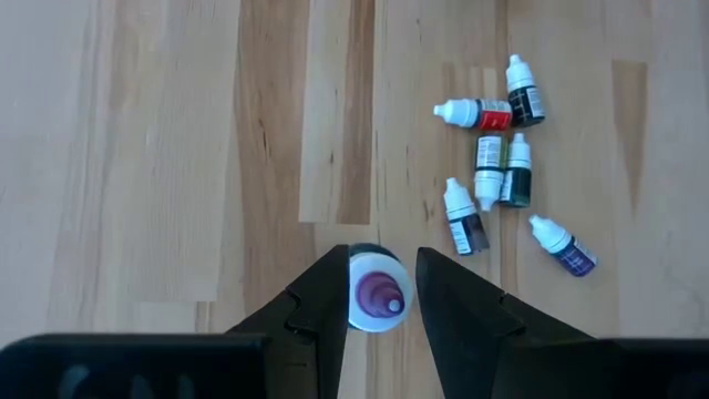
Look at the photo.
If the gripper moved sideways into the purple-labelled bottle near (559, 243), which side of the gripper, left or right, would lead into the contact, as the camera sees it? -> Right
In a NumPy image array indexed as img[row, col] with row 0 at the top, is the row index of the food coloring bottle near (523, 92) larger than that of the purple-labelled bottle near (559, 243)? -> No
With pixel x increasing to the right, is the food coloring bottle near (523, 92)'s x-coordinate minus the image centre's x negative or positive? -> Positive
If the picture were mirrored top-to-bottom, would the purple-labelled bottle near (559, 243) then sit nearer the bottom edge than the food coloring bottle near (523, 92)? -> No
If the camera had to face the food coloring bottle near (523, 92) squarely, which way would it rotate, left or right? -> Right
